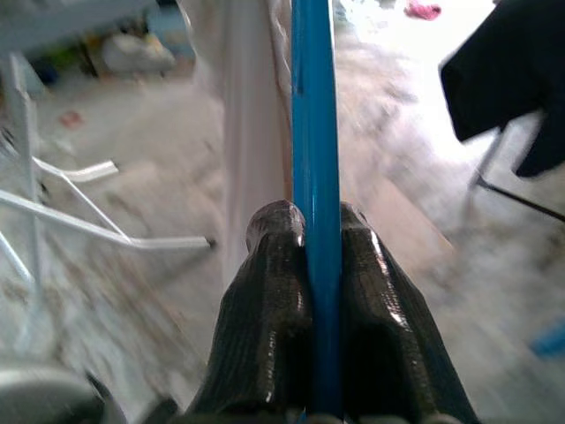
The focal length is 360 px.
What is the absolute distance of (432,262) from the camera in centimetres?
94.4

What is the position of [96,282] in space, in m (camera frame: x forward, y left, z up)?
(0.946, 0.494, -0.186)

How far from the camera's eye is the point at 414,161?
3.962ft

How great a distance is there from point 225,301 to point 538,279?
1073 mm

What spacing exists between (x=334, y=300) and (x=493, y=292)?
38.74 inches

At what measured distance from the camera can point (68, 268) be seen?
976 mm

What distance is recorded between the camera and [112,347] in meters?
0.837

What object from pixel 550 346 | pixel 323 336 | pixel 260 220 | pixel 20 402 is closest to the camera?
pixel 323 336

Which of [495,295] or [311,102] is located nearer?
[311,102]

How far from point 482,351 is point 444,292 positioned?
0.147 meters

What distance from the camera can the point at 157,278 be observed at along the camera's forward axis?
3.097ft

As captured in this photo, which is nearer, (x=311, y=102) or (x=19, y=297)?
(x=311, y=102)

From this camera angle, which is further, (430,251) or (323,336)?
(430,251)

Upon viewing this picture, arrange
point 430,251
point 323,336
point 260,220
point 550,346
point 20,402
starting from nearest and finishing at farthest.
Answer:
point 323,336, point 260,220, point 20,402, point 550,346, point 430,251

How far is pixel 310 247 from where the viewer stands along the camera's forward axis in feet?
0.218

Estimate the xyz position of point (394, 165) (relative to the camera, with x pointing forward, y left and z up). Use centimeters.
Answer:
(119.5, -37.3, 15.5)

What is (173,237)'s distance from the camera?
3.376 feet

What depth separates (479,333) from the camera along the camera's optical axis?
2.709 ft

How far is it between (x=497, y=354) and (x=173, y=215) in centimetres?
91.4

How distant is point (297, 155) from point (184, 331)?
86.6 centimetres

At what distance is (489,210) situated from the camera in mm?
1053

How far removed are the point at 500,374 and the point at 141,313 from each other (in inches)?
33.05

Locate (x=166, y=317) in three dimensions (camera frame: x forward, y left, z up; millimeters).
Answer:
(877, 285, -259)
